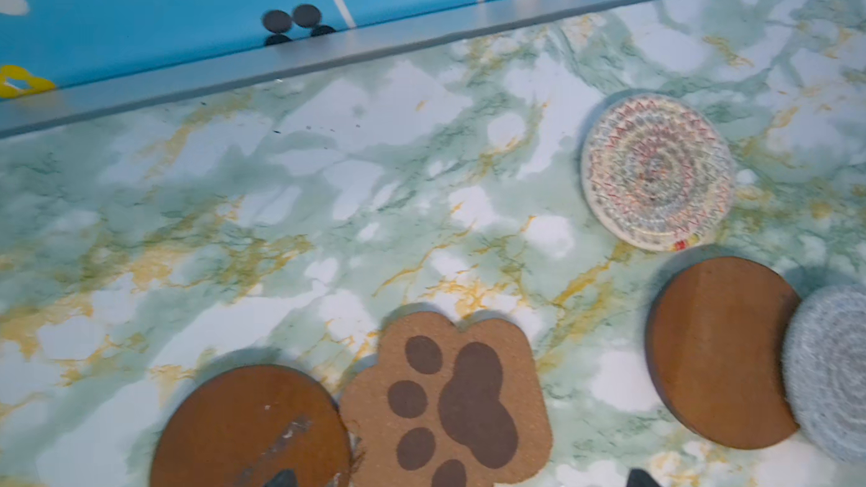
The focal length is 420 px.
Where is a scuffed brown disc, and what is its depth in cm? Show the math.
Position in the image: (724, 308)
Edge pixels: (646, 352), (780, 353)
Span in pixels = sqrt((780 - 646)^2 + (353 - 352)^2) = 134 px
True span ≈ 8.6 cm
Depth = focal length * true span / span in pixels = 420 * 8.6 / 134 = 27.0 cm
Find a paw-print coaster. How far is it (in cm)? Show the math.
Position in the image: (446, 417)
Edge pixels: (360, 440), (542, 397)
Span in pixels = sqrt((542 - 360)^2 + (440 - 397)^2) = 187 px
True span ≈ 11.2 cm
Depth = focal length * true span / span in pixels = 420 * 11.2 / 187 = 25.2 cm
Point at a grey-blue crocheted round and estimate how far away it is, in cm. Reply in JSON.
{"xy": [856, 370], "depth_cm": 26.1}
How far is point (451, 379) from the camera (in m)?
0.256
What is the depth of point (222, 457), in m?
0.238
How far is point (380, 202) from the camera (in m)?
0.279
